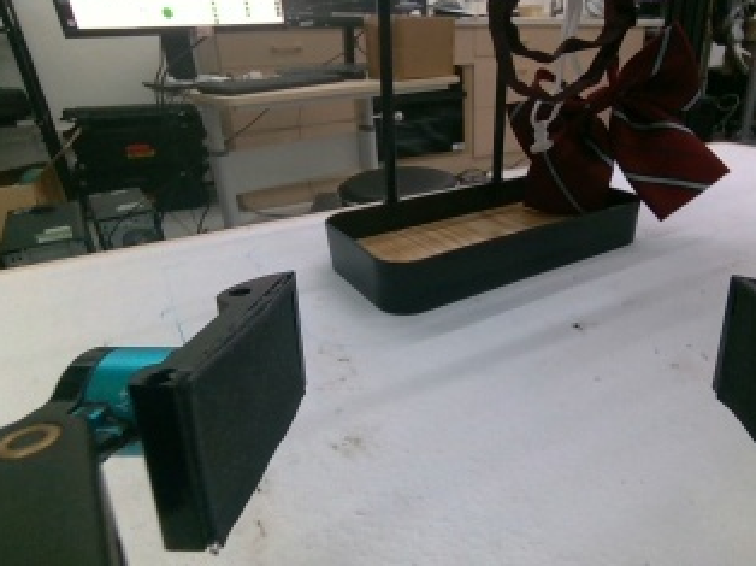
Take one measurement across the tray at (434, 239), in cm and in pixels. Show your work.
Physical span ≈ 19.8 cm
Edges: (338, 269), (636, 212)
Span in pixels = √((636 - 338)² + (269 - 212)²) = 303 px
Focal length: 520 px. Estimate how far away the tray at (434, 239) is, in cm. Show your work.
Depth = focal length × physical span / span in pixels = 520 × 19.8 / 303 = 34.0 cm
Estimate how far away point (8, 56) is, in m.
1.958
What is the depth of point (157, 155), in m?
1.936
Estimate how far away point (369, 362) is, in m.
0.234
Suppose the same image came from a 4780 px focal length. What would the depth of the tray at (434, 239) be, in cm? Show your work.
Depth = focal length × physical span / span in pixels = 4780 × 19.8 / 303 = 312.4 cm
